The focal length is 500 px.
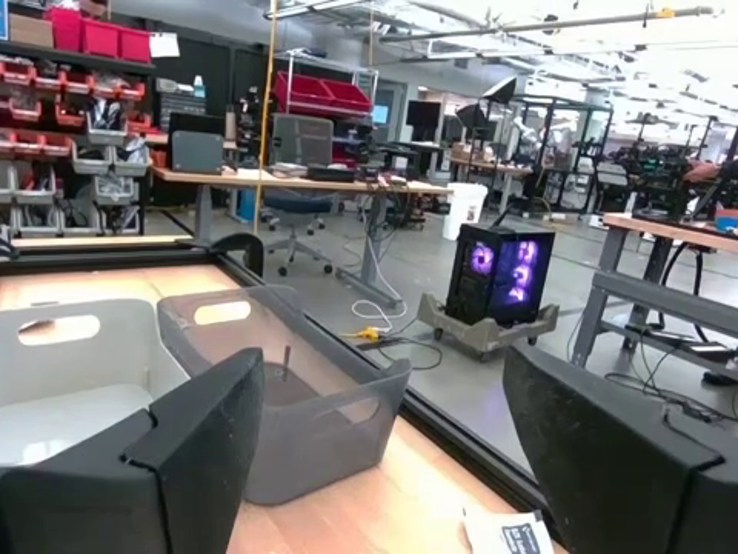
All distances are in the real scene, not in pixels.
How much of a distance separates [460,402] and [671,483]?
2.001m

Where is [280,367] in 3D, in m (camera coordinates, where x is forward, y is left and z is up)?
(0.518, 0.094, -0.094)

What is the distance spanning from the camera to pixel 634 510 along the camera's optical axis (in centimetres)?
6.9

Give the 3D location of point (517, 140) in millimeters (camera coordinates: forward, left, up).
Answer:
(4643, -1341, 1241)

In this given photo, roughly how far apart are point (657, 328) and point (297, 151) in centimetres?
206.5

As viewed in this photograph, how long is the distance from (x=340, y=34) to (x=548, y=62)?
2.023 meters

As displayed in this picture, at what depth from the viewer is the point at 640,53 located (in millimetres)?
4616

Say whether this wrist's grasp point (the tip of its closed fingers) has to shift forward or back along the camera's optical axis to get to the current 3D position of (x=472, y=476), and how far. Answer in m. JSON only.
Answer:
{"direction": "forward", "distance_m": 0.290}

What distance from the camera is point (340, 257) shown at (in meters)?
3.486

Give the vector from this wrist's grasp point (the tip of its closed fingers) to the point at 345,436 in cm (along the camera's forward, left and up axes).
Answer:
(23.8, 2.0, -9.2)

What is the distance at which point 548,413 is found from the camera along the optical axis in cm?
9.0

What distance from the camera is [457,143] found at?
4.531 m

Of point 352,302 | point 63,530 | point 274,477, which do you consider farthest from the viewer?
point 352,302

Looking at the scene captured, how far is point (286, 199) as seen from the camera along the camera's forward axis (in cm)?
277.6

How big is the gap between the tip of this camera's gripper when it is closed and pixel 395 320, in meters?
2.549

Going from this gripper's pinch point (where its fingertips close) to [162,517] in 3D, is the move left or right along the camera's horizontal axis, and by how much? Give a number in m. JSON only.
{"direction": "left", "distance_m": 0.027}

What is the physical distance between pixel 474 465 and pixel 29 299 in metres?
0.535

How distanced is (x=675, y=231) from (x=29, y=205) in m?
2.285

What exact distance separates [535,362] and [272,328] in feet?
1.435

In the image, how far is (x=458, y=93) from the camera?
5084mm

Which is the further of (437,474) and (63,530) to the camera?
(437,474)

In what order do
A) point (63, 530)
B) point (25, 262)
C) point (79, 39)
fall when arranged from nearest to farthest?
point (63, 530)
point (25, 262)
point (79, 39)

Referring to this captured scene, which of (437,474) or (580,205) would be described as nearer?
(437,474)

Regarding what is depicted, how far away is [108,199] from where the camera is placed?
74.15 inches

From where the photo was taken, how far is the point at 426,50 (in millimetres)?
4899

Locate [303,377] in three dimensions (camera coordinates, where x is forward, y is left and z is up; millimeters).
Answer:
(498, 67, -101)

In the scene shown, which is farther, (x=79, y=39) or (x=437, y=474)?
(x=79, y=39)
